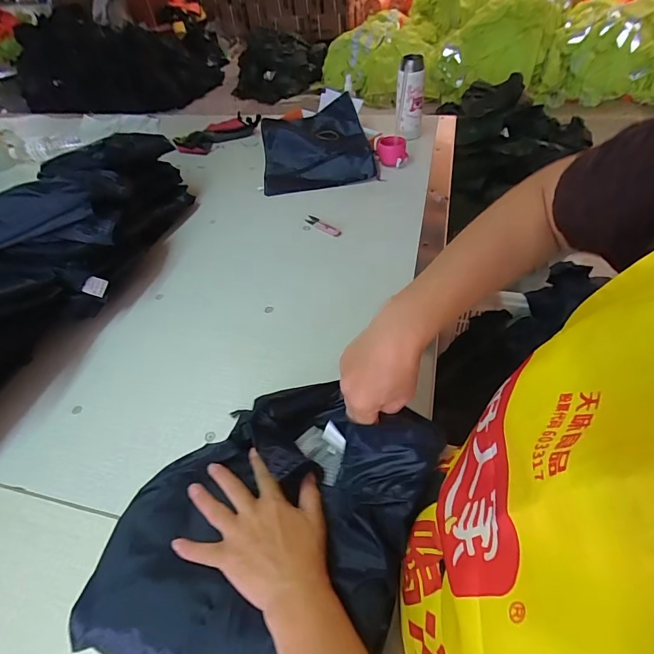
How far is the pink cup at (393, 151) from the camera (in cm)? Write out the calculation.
Edges: (375, 152), (407, 152)
True span ≈ 8.0 cm
Apparent span = 407 − 375 = 32 px
Focal length ≈ 390 px
Depth = focal length × true span ÷ apparent span = 390 × 8.0 ÷ 32 = 97.5 cm
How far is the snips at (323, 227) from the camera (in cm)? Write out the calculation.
Edges: (306, 218), (340, 235)
True span ≈ 8.1 cm
Apparent span = √((340 − 306)² + (235 − 218)²) = 38 px
Depth = focal length × true span ÷ apparent span = 390 × 8.1 ÷ 38 = 83.1 cm
